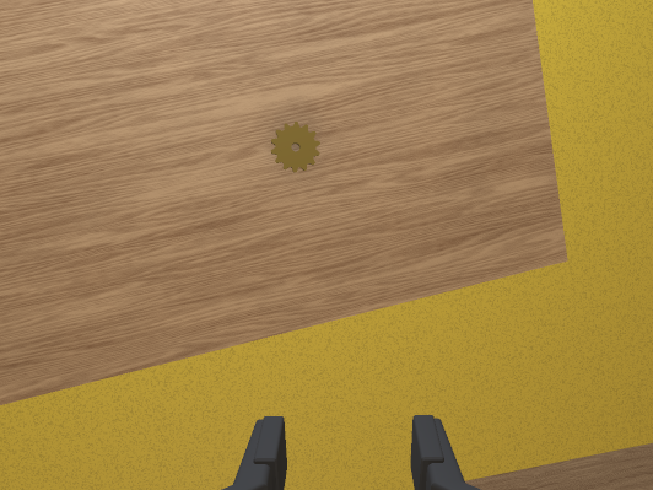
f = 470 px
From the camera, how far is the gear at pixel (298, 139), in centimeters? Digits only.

40.6

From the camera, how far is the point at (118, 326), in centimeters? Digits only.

42.6

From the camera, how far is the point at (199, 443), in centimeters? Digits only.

44.9

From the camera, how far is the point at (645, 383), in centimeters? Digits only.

48.9

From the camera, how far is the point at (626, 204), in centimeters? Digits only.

45.8

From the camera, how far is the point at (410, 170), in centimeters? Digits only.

43.2

